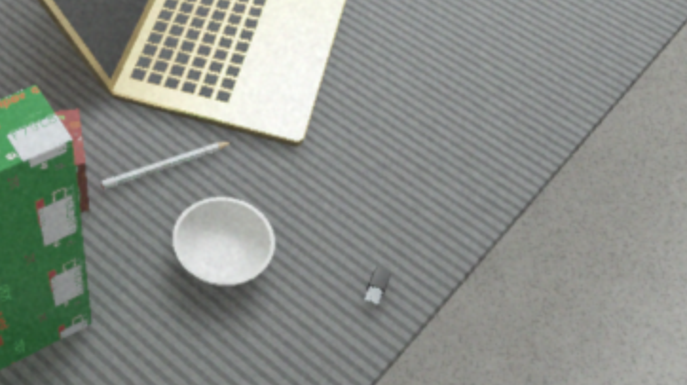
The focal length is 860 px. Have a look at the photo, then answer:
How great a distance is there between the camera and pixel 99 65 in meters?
0.86

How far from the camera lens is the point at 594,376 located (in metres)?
1.62

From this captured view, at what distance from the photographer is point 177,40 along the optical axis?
3.080 ft

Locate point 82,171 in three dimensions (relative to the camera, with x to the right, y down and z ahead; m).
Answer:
(-0.236, -0.020, 0.753)

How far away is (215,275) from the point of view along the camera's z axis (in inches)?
31.14

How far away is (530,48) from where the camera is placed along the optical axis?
3.426 ft

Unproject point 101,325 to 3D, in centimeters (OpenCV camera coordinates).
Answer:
(-21.6, 11.9, 74.4)

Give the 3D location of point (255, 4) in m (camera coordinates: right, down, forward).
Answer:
(-0.103, -0.216, 0.992)

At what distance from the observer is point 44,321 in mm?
683

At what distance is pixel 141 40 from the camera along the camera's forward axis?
0.93m

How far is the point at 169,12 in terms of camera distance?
96.1 centimetres

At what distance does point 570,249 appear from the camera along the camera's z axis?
5.783 ft
